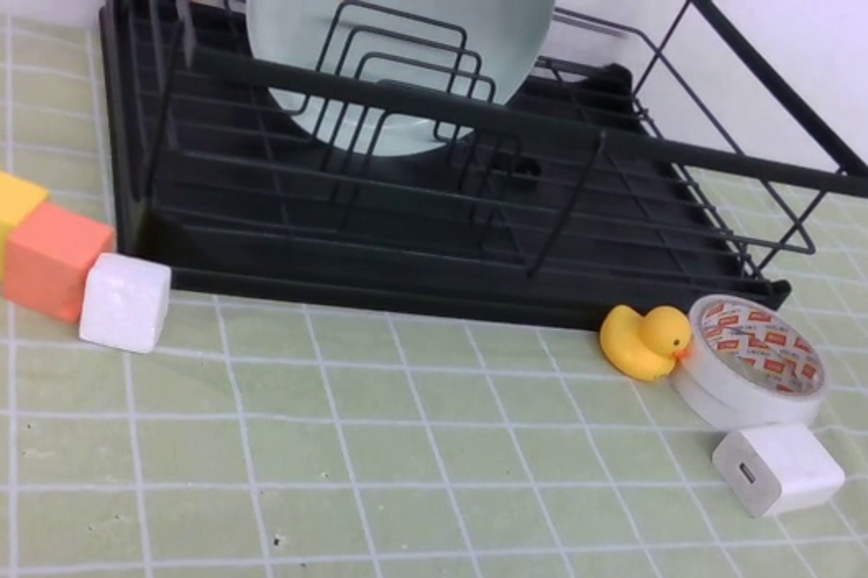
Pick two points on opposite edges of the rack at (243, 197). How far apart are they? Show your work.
Actual size ≈ 45.0 cm
Edges: (114, 164), (865, 164)
Apparent size = 865 - 114 = 751 px
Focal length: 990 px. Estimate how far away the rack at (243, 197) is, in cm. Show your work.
Depth = focal length × actual size / apparent size = 990 × 45.0 / 751 = 59.3 cm
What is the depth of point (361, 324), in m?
0.546
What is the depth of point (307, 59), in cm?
61.6
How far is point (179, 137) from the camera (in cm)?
56.2
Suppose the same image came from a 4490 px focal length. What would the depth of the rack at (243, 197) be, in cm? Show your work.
Depth = focal length × actual size / apparent size = 4490 × 45.0 / 751 = 269.0 cm
